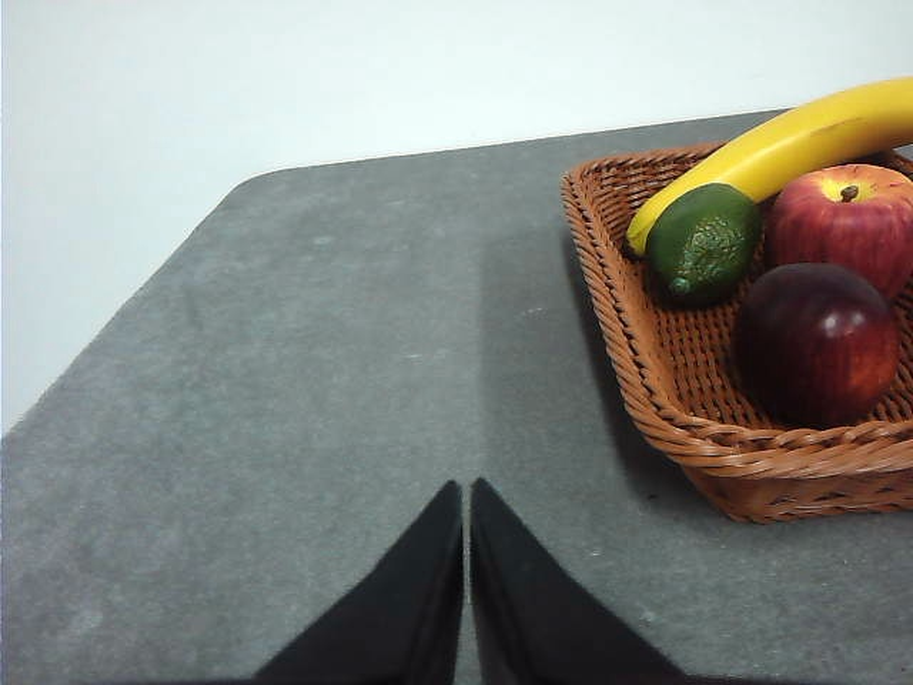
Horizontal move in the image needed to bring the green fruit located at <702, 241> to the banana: right.
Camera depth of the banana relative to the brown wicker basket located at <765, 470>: farther.
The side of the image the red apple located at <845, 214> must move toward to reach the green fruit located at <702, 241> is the left.
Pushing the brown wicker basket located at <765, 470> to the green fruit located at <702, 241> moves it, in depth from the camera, farther
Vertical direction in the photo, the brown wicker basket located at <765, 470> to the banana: up.
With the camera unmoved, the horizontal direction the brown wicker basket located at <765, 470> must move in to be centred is left.
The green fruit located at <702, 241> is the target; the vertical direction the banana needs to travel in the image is down.
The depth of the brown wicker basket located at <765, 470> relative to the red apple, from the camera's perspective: closer.
